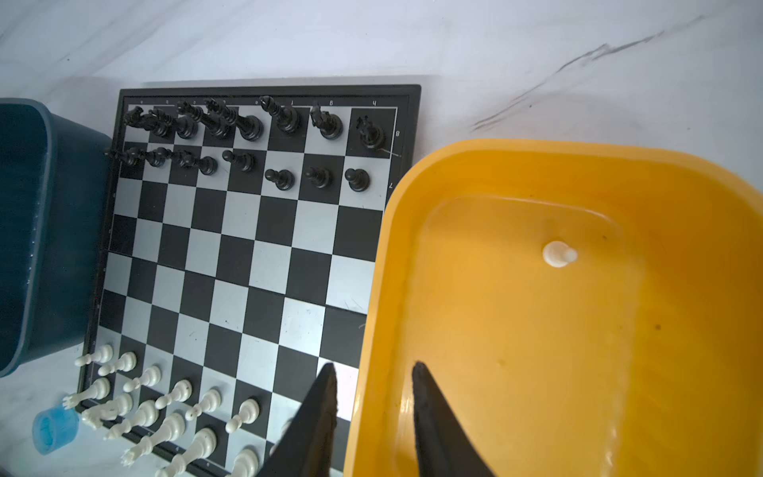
**Question:** which way does the yellow bin near (579, 150) need to move to get to the board near (231, 255)? left or right?
**Answer:** Left.

**Question:** would moving the gripper left put more distance between it and the single white pawn? (yes/no)
**Answer:** Yes.

**Question:** Which way, closer to the camera or farther from it, must the board near (231, 255) be carried to arrive at the yellow bin near (579, 150)?
**Answer:** Closer.

**Question:** Relative to where the yellow bin near (579, 150) is in the frame, is the single white pawn up or down?
**Answer:** Down.

